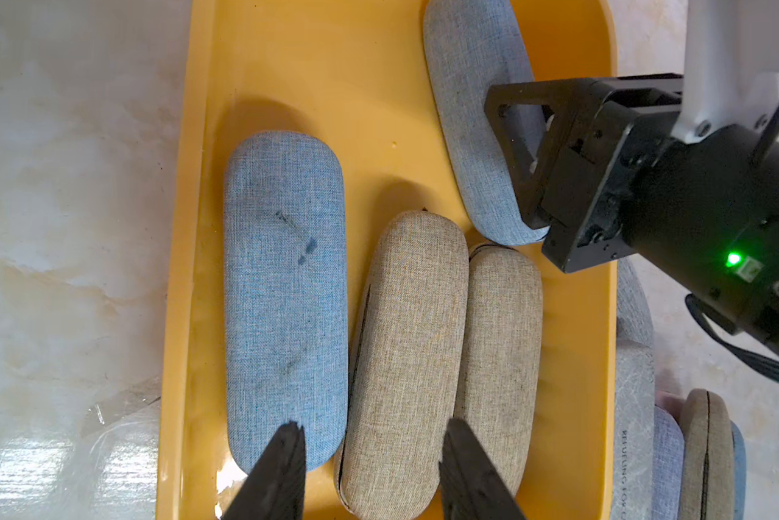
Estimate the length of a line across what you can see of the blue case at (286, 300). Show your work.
True size ≈ 5.7 cm
Endpoints: (225, 302), (346, 300)
Apparent size = √((346 − 225)² + (302 − 300)²) = 121 px
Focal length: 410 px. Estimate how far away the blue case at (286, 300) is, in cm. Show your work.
Distance from the camera = focal length × true size ÷ apparent size = 410 × 5.7 ÷ 121 = 19.3 cm
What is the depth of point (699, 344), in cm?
42.6
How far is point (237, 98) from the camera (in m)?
0.22
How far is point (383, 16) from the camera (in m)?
0.26
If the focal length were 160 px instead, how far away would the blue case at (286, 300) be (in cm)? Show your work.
Distance from the camera = focal length × true size ÷ apparent size = 160 × 5.7 ÷ 121 = 7.5 cm
